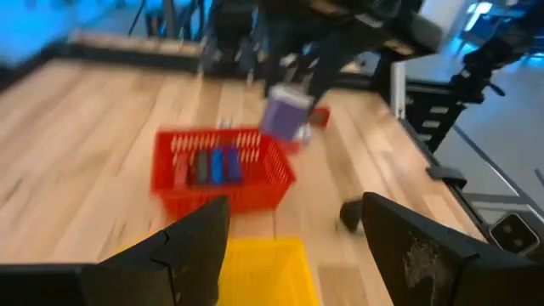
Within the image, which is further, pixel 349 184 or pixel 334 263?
pixel 349 184

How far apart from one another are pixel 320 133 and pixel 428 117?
1.242 feet

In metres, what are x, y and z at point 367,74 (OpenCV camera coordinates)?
(0.238, -0.206, 0.697)

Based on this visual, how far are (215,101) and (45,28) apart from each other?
342.9 cm

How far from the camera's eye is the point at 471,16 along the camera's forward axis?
3.401 meters

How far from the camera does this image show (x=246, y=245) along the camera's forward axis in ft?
0.792

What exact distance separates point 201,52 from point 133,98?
218mm

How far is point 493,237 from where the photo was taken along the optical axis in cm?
34.5

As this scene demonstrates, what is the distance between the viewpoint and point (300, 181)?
392 mm

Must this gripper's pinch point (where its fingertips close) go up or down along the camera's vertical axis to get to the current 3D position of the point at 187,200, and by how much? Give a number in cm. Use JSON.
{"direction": "down", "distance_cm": 2.7}

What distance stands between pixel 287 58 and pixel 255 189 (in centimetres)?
14.0

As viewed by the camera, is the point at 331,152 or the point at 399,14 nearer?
the point at 399,14

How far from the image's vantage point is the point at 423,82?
2.298 ft

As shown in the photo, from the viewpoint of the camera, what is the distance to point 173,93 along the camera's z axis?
1.763ft

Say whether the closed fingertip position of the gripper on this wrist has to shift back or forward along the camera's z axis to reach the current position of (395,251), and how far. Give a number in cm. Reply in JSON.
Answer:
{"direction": "back", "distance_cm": 2.8}

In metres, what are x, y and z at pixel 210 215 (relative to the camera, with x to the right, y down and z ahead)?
(-0.019, 0.018, 0.084)

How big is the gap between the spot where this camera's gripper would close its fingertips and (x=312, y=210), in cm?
25.2

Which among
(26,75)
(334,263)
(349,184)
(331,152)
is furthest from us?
(26,75)

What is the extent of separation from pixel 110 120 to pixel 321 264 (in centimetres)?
38.7

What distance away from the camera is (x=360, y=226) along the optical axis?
32.8 cm

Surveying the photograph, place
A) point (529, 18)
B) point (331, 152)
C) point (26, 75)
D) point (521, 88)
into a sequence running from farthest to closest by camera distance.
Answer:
point (521, 88) → point (529, 18) → point (26, 75) → point (331, 152)

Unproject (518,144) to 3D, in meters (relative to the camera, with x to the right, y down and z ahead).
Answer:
(2.049, -0.096, 2.284)

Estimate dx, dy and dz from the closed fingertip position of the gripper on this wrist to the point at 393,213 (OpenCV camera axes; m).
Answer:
(0.027, -0.001, -0.026)

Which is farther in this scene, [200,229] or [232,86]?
[232,86]

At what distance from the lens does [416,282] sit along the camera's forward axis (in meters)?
0.073

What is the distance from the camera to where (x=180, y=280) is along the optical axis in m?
0.062

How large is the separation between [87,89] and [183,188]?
0.351 m
